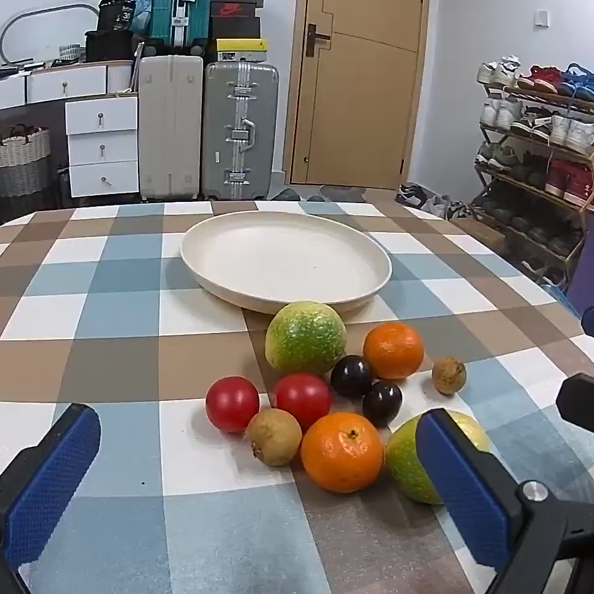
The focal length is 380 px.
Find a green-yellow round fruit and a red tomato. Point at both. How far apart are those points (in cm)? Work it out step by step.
Green-yellow round fruit: pixel (306, 333), depth: about 24.2 cm
Red tomato: pixel (231, 400), depth: about 20.8 cm
Offset in the image plane: about 5.8 cm
Depth offset = 24.2 - 20.8 = 3.4 cm
Distance = sqrt(offset in the image plane^2 + depth offset^2) = sqrt(5.8^2 + 3.4^2) = 6.7 cm
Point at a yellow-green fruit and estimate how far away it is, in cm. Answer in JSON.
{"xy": [405, 466], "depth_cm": 17.3}
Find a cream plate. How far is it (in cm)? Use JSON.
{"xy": [261, 261], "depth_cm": 40.9}
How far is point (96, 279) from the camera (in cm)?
36.7
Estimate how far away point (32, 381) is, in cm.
23.7
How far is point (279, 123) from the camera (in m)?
2.306
